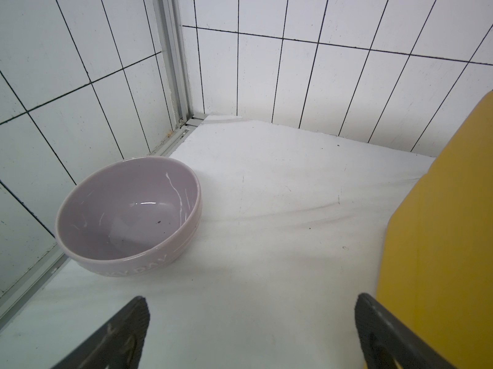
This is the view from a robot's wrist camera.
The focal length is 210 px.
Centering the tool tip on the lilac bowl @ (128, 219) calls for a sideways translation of 124mm to the left.
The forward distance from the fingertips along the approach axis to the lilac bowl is 117mm.
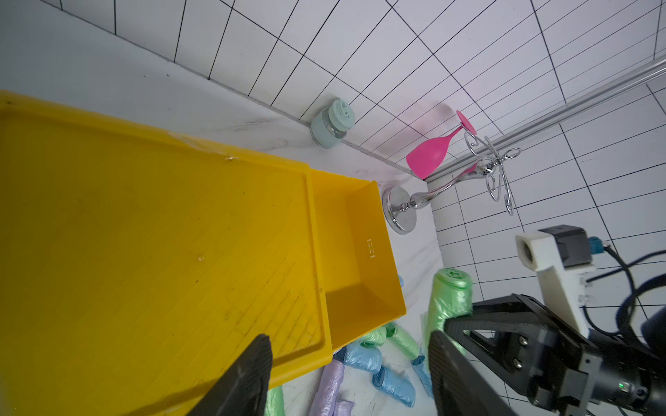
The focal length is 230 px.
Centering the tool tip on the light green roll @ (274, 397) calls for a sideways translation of 101mm to the left.
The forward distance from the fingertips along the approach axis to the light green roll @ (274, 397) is 122mm.
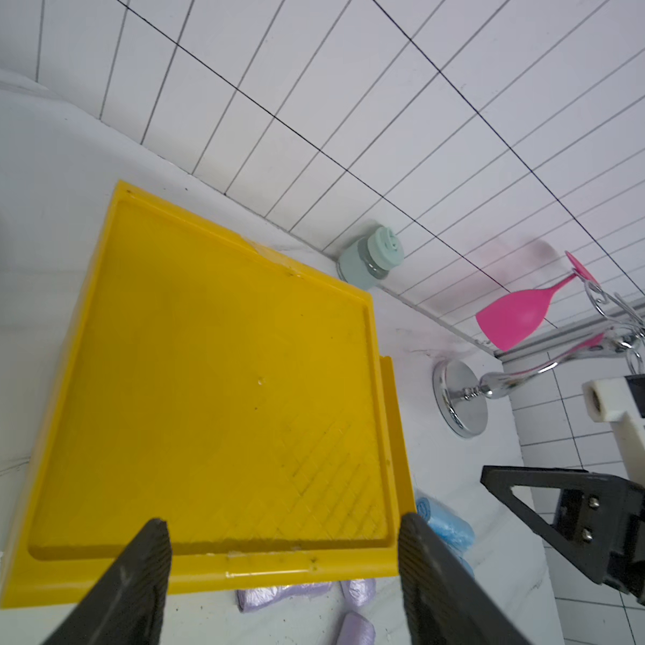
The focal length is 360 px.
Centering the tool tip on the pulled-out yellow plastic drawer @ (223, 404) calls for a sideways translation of 27mm to the left.
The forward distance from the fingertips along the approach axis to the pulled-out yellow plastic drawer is 91mm.
